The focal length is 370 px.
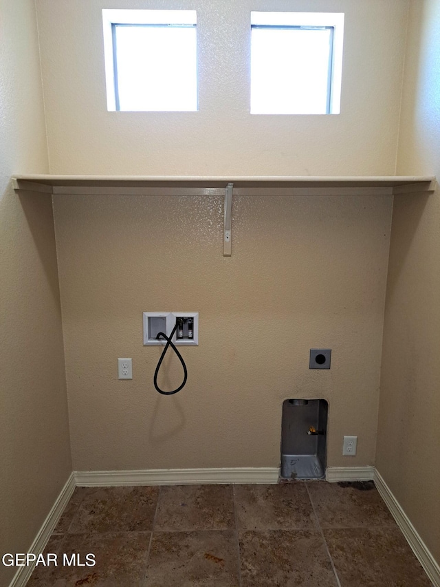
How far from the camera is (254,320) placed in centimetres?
185

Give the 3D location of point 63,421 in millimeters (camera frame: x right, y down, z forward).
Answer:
(-779, 637, 1835)

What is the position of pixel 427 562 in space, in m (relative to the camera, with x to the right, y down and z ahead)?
(0.82, 1.06, 1.45)

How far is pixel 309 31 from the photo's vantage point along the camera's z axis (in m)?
1.76

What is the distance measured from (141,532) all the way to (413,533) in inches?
46.2

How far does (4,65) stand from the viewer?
4.39 ft

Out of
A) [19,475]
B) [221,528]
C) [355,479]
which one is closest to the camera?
[19,475]

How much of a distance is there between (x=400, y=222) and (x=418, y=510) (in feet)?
4.10

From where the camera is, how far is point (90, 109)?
1.65m

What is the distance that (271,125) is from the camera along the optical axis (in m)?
1.69

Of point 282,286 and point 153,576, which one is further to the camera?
point 282,286

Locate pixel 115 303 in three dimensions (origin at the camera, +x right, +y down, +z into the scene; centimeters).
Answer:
(-52, 5, 182)

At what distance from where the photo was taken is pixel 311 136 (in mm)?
1701

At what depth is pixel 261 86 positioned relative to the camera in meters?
1.82

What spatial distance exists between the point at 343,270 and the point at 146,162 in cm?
108

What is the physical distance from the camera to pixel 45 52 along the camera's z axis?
1.60 meters

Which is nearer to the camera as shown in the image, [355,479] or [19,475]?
[19,475]

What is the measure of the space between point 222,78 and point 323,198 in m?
0.71

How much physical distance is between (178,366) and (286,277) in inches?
27.8

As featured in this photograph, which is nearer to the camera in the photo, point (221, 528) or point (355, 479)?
point (221, 528)

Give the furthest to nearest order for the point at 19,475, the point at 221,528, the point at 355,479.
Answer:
the point at 355,479
the point at 221,528
the point at 19,475

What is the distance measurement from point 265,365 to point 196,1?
169 centimetres

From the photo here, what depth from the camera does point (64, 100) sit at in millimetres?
1639
